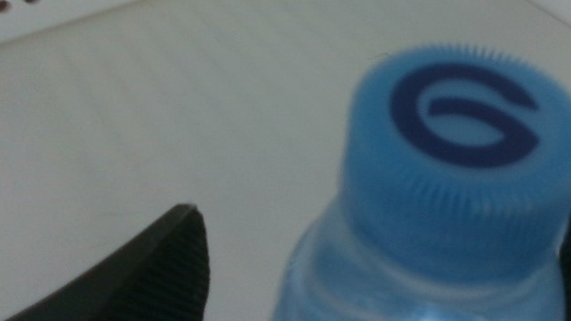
| sideways alignment to the bottle (centimeters; use signs: + is right) | +2.6 |
| approach-axis distance from fingertips to the bottle (centimeters) | 10.7 |
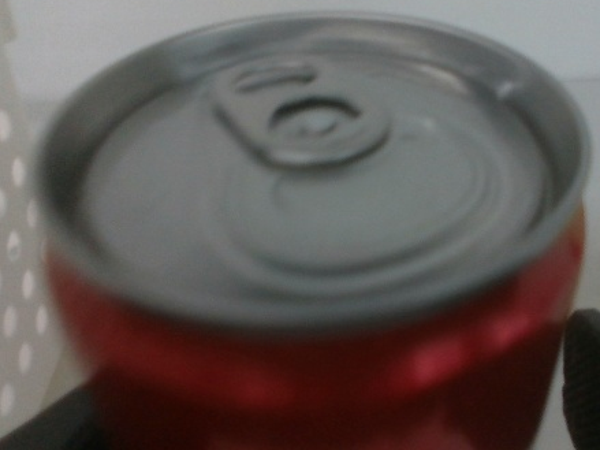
| sideways alignment to the can (centimeters; count right as positive) | -2.8 |
| approach-axis distance from fingertips to the can (centimeters) | 20.1 |
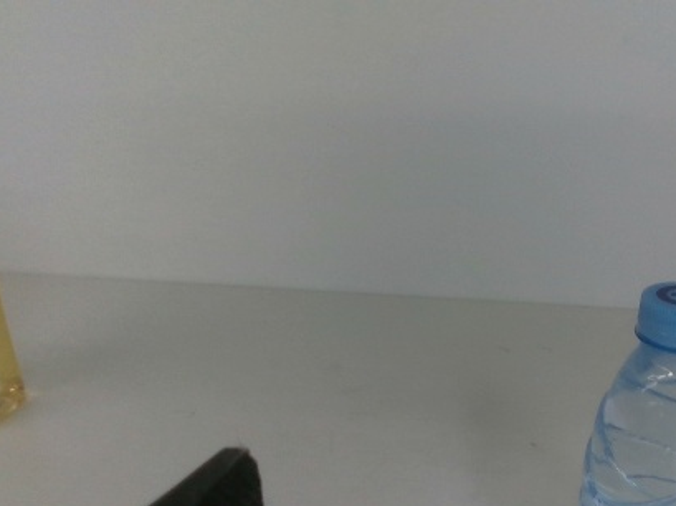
| sideways alignment to the bottle at (671, 412) (centimeters; count right as positive) | +6.9 |
| approach-axis distance from fingertips to the bottle at (671, 412) (centimeters) | 12.1 |
